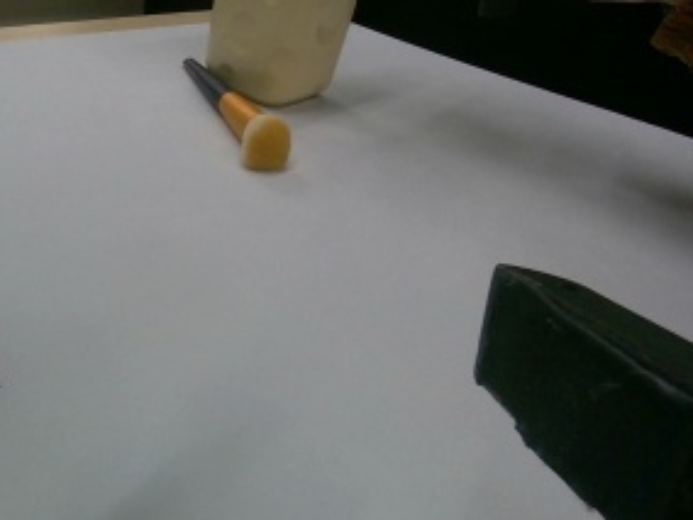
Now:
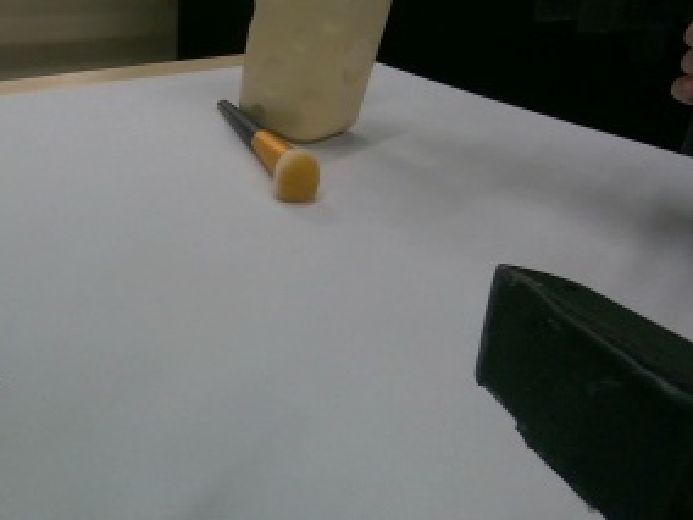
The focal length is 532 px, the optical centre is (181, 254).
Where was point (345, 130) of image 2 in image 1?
[318, 93]
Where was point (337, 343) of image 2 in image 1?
[308, 333]
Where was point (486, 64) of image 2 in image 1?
[462, 27]
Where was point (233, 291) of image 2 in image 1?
[194, 275]
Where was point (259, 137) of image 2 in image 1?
[227, 100]
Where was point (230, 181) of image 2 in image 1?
[195, 149]
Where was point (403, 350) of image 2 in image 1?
[379, 340]
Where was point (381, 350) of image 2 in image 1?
[356, 341]
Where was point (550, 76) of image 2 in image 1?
[525, 41]
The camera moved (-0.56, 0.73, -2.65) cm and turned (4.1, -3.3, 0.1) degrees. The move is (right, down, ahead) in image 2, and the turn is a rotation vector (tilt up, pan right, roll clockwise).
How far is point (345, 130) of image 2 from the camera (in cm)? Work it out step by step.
Same point in image 1: (318, 93)
Lens distortion: small
With the camera's turn undone = (318, 93) rotated by (-4.1, 3.3, -0.1) degrees = (348, 131)
Disparity in x = 348 − 345 = 3 px, too small to triangulate
Depth by eye ≈ 45.1 cm
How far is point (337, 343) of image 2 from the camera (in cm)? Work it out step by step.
Same point in image 1: (308, 333)
Lens distortion: small
With the camera's turn undone = (308, 333) rotated by (-4.1, 3.3, -0.1) degrees = (343, 374)
Disparity in y = 374 − 343 = 31 px
Pixels from centre = 374 − 254 = 120 px
Depth = (focal length × move down − pixels from centre × move ahead) ÷ disparity = (532 × 0.73 − 120 × (-2.65)) ÷ 31 = (388.36 − (-318)) ÷ 31 = 706.36 ÷ 31 = 22.8 cm
